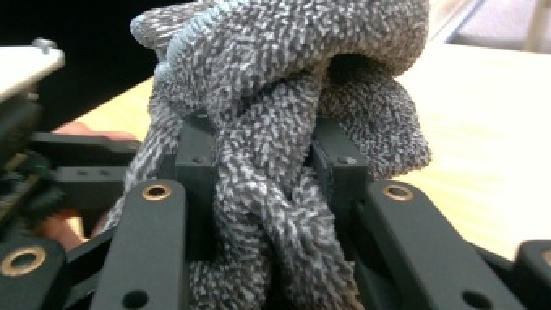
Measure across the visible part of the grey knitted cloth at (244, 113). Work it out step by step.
Actual size: about 7.6 cm
Opposite edges: (150, 112), (414, 116)
Apparent size = sqrt((414 - 150)^2 + (116 - 112)^2) = 264 px
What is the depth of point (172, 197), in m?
0.069
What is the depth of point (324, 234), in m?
0.073
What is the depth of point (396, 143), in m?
0.100
